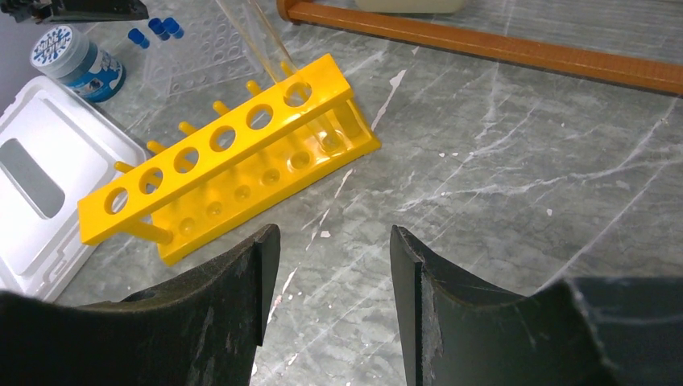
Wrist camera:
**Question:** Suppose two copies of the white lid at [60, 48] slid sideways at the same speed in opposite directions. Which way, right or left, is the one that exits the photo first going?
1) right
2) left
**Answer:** 2)

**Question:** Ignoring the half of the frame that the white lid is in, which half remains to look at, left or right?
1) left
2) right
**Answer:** 2)

